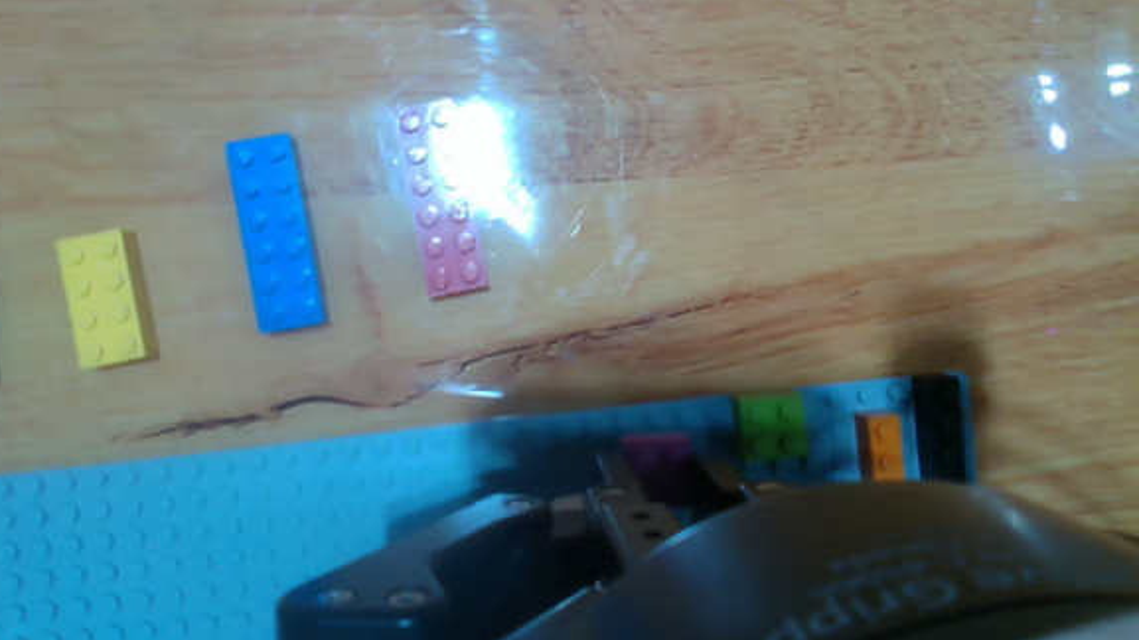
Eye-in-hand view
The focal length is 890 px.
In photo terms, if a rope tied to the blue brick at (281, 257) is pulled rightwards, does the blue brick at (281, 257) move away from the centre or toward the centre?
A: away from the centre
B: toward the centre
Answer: B: toward the centre
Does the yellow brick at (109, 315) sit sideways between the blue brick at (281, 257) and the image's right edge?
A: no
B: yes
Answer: A: no
